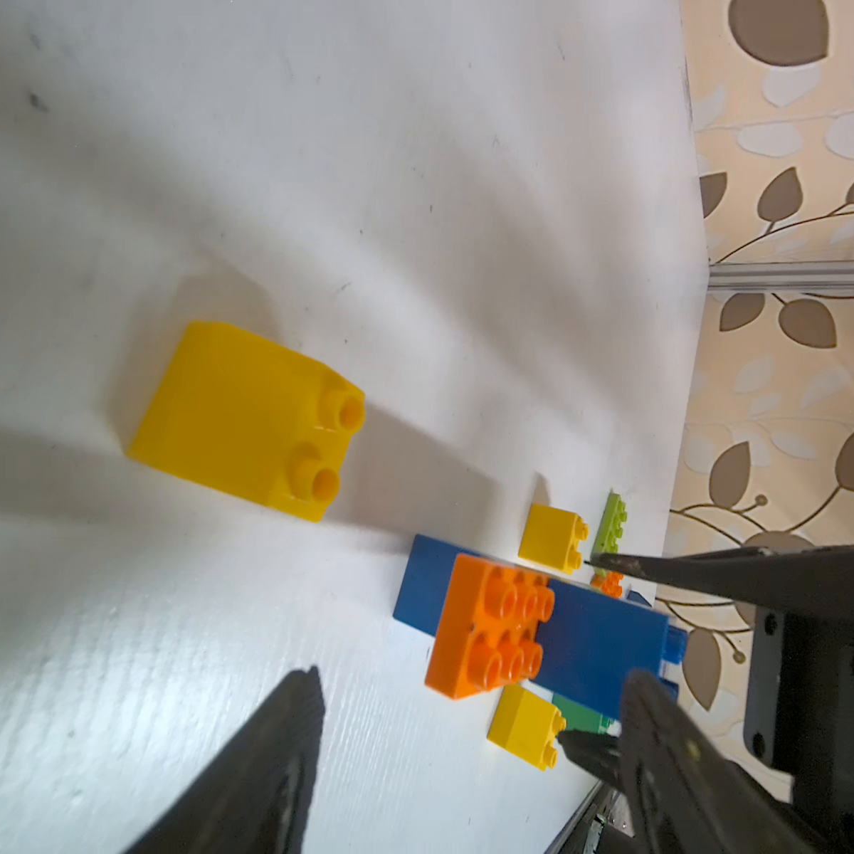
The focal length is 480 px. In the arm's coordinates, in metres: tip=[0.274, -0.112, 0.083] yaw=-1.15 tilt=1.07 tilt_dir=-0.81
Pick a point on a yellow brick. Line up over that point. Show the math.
Yellow brick: at (253, 419)
Going straight down, the gripper lands at: (250, 599)
Error right in the image: about -0.010 m
Error up in the image: about 0.051 m
Image right, in the arm's axes = (cos(yaw), sin(yaw)) = (cos(-1.15), sin(-1.15)) = (0.408, -0.913)
Image up, in the arm's axes = (-sin(yaw), cos(yaw)) = (0.913, 0.408)
Move = error right * image right + error up * image up = -0.010 * (0.408, -0.913) + 0.051 * (0.913, 0.408) = (0.042, 0.030) m
Target = tip + move = (0.274, -0.112) + (0.042, 0.030) = (0.316, -0.082) m
Distance to move = sqrt(0.042^2 + 0.030^2) = 0.052 m
Lined up already (within 0.02 m)? 0.052 >= 0.02, so no
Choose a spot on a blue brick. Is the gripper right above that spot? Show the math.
Blue brick: at (599, 635)
Going straight down, the gripper lands at: (250, 599)
Error right in the image: about 0.064 m
Error up in the image: about -0.020 m
Image right, in the arm's axes = (cos(yaw), sin(yaw)) = (cos(-1.15), sin(-1.15)) = (0.408, -0.913)
Image up, in the arm's axes = (-sin(yaw), cos(yaw)) = (0.913, 0.408)
Move = error right * image right + error up * image up = 0.064 * (0.408, -0.913) + (-0.020) * (0.913, 0.408) = (0.008, -0.067) m
Target = tip + move = (0.274, -0.112) + (0.008, -0.067) = (0.282, -0.179) m
Distance to move = sqrt(0.008^2 + (-0.067)^2) = 0.067 m
Lined up (within 0.02 m)? 0.067 >= 0.02, so no
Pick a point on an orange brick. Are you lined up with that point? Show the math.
Orange brick: at (499, 600)
Going straight down, the gripper lands at: (250, 599)
Error right in the image: about 0.031 m
Error up in the image: about 0.003 m
Image right, in the arm's axes = (cos(yaw), sin(yaw)) = (cos(-1.15), sin(-1.15)) = (0.408, -0.913)
Image up, in the arm's axes = (-sin(yaw), cos(yaw)) = (0.913, 0.408)
Move = error right * image right + error up * image up = 0.031 * (0.408, -0.913) + 0.003 * (0.913, 0.408) = (0.015, -0.027) m
Target = tip + move = (0.274, -0.112) + (0.015, -0.027) = (0.289, -0.139) m
Distance to move = sqrt(0.015^2 + (-0.027)^2) = 0.031 m
Lined up (within 0.02 m)? 0.031 >= 0.02, so no
